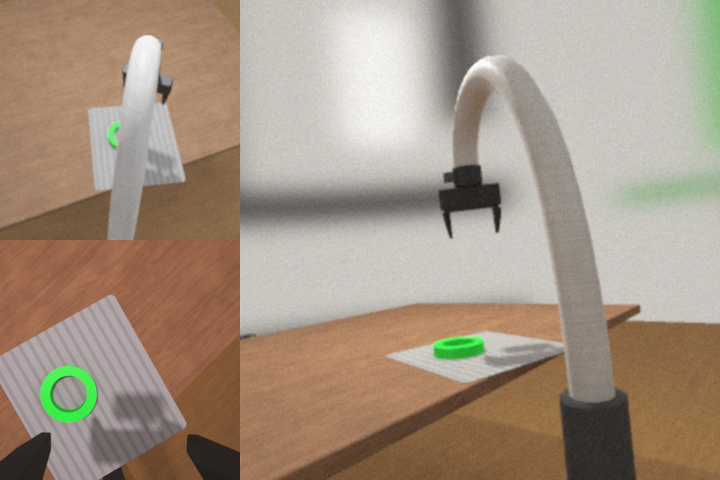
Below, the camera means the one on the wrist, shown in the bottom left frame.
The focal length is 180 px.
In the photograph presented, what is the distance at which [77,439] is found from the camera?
15.35 inches

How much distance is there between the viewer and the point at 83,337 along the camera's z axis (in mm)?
395

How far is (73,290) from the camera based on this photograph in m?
0.393

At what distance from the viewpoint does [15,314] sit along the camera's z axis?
1.208 feet

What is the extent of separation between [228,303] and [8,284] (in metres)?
0.491

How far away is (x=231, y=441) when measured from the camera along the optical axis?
136.1 centimetres

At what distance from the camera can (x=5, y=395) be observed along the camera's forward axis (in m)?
0.362

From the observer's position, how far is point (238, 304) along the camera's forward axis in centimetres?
46.4

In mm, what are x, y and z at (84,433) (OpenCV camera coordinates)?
(-81, 160, 393)

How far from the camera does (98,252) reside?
0.405 metres

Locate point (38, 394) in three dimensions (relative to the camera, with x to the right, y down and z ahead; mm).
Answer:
(-179, 75, 375)

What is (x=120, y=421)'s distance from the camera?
40.8cm

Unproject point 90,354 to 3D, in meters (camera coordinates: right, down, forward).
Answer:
(-0.068, -0.012, 0.397)
